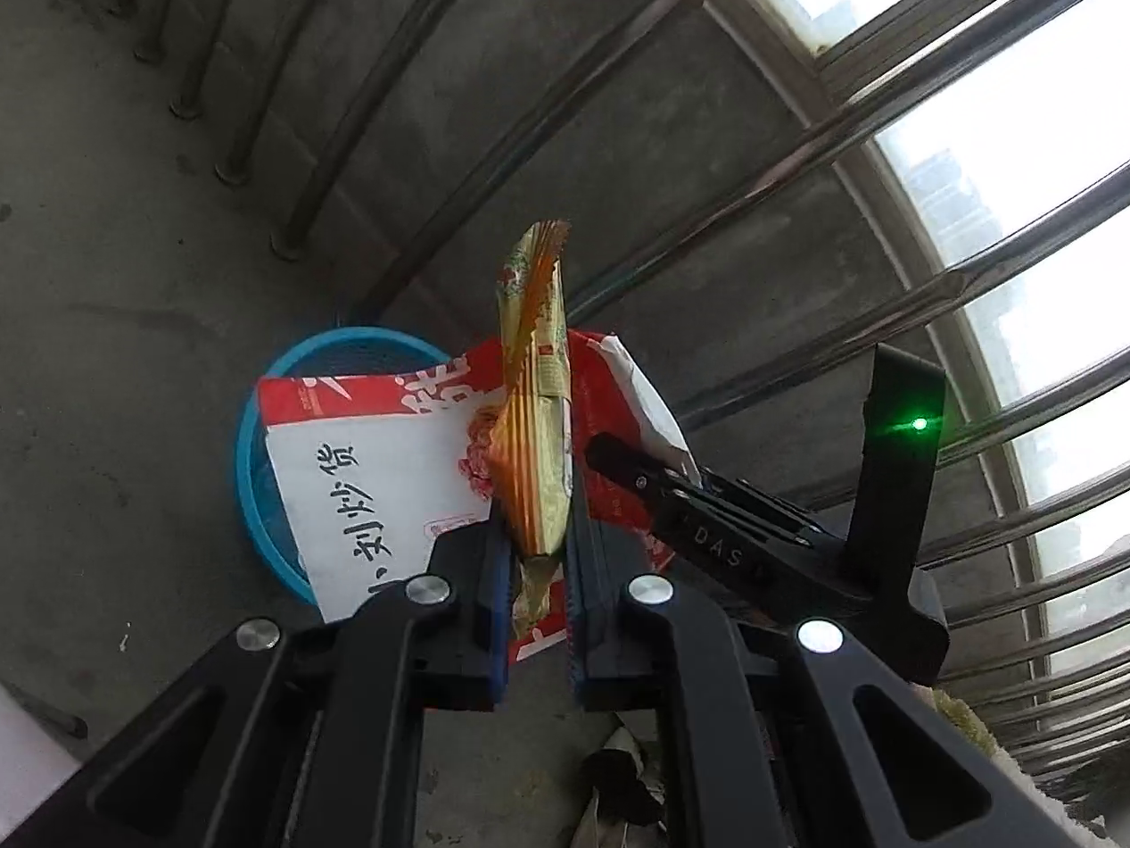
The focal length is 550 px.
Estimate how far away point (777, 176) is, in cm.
39.0
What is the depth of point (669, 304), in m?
0.628
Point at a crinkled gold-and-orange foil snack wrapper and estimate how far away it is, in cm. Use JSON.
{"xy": [530, 454], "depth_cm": 10.2}
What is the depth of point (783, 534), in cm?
19.1
